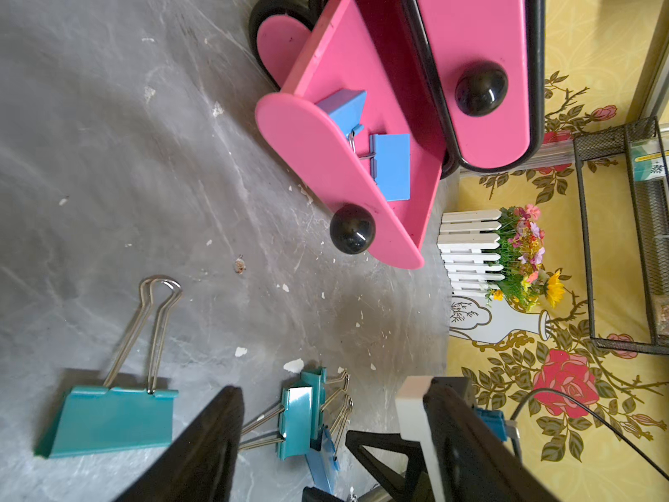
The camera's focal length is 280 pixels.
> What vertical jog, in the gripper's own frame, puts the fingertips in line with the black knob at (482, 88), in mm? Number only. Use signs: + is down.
-90
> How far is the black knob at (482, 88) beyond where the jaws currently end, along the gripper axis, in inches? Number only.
5.3
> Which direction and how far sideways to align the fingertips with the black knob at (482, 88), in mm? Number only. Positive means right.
94
